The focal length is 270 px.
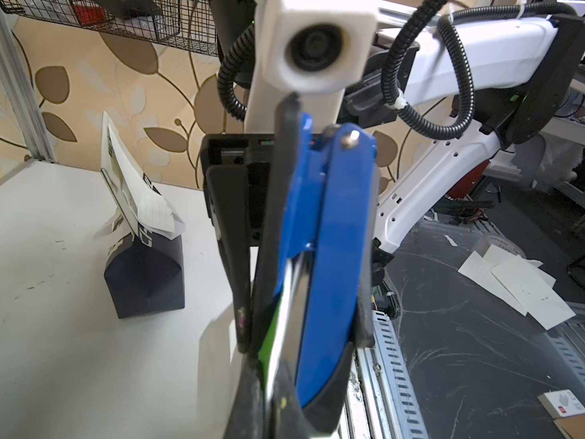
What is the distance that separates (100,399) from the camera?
12.27 inches

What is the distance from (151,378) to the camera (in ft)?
1.129

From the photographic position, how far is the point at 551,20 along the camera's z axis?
30.0 centimetres

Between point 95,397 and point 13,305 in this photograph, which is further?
point 13,305

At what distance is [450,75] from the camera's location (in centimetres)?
27.5

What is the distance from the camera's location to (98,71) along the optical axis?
563mm

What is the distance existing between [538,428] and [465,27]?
538 millimetres

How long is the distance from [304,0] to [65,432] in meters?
0.447

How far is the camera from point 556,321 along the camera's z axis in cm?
60.3

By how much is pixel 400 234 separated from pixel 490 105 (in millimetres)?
192

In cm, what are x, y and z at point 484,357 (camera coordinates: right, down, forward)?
(34.1, 23.1, 50.9)

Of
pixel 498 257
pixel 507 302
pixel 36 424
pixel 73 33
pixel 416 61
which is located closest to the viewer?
pixel 416 61

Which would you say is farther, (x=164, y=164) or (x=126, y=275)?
(x=164, y=164)

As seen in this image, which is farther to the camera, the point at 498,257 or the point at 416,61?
the point at 498,257

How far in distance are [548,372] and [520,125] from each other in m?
0.439

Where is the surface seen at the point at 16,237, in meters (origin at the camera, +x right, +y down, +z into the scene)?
(-0.514, 0.030, 0.443)

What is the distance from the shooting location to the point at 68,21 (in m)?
0.400

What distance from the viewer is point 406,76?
0.794 feet

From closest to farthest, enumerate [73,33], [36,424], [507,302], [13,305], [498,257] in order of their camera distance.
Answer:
[36,424], [13,305], [73,33], [507,302], [498,257]

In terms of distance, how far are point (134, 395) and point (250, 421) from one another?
1.202 ft

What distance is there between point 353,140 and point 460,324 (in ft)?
1.935

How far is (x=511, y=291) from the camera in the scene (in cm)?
63.8

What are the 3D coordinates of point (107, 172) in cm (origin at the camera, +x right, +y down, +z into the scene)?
(-18.9, -4.5, 25.4)
